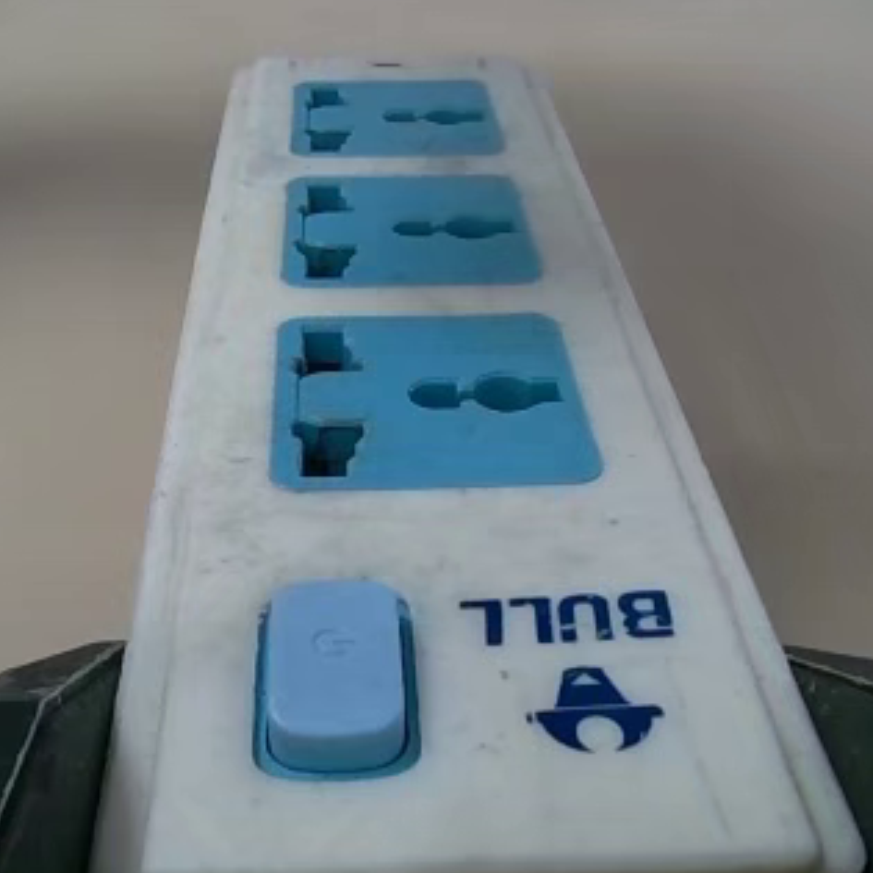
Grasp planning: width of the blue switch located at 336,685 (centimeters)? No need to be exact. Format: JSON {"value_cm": 1}
